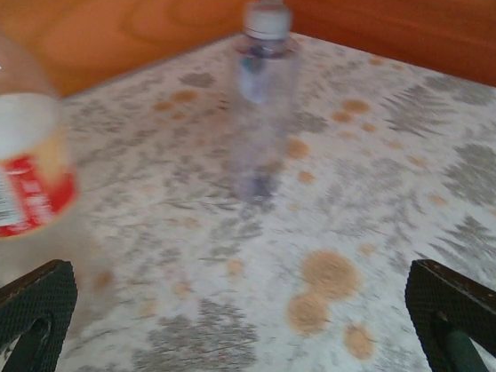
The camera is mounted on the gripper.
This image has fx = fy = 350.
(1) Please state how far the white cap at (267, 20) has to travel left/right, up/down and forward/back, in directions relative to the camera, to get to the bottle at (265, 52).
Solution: left by 0.1 cm, down by 2.1 cm, forward by 0.5 cm
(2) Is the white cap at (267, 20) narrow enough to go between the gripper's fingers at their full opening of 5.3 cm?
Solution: yes
